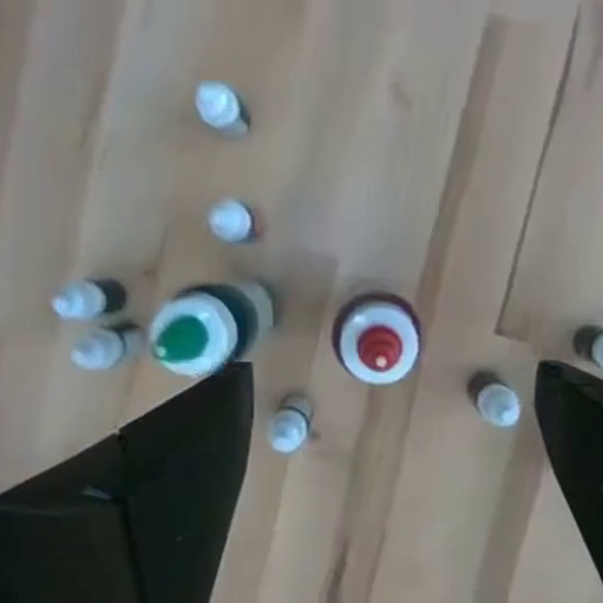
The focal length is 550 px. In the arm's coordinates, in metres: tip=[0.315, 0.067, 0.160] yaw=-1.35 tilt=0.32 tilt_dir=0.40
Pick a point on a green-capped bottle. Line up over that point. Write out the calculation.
Green-capped bottle: at (208, 327)
Spot straight below the gripper: (398, 344)
Offset right in the picture ≈ -0.064 m
Offset up in the picture ≈ 0.005 m
Picture right, in the arm's axes = (cos(yaw), sin(yaw)) = (cos(-1.35), sin(-1.35)) = (0.219, -0.976)
Picture up, in the arm's axes = (-sin(yaw), cos(yaw)) = (0.976, 0.219)
Move = offset right × picture right + offset up × picture up = -0.064 × (0.219, -0.976) + 0.005 × (0.976, 0.219) = (-0.009, 0.064) m
Goal = tip + move = (0.315, 0.067) + (-0.009, 0.064) = (0.306, 0.131) m
Distance to move = √((-0.009)² + 0.064²) = 0.065 m
Lined up before moving (within 0.02 m)? 0.065 ≥ 0.02, so no
